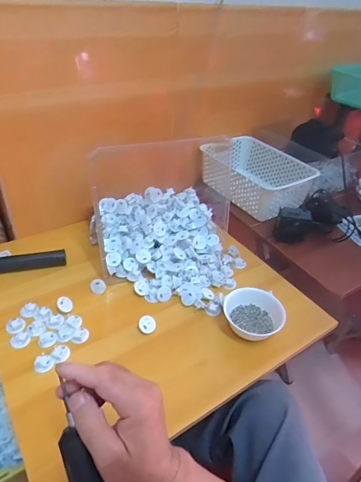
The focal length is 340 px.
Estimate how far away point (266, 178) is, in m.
0.95
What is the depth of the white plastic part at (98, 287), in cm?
71.6
